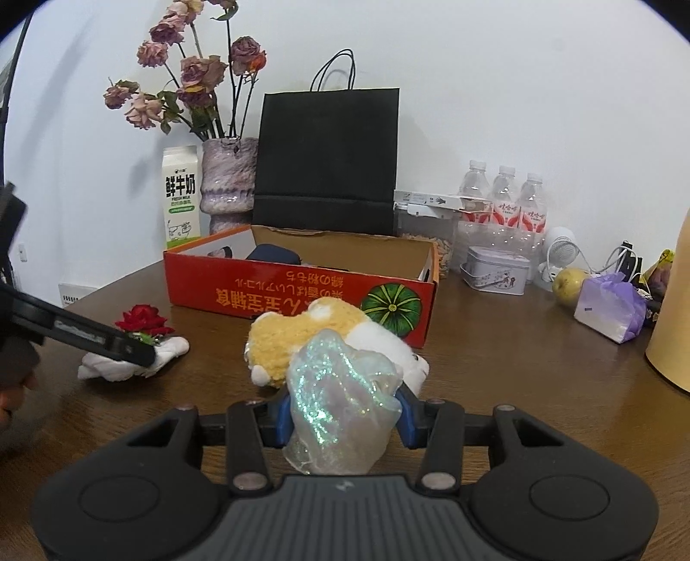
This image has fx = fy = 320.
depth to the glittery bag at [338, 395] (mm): 109
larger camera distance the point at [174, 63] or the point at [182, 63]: point at [174, 63]
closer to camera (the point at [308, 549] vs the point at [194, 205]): point at [308, 549]
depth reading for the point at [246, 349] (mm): 231
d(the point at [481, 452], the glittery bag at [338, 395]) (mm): 124
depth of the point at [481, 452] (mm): 175
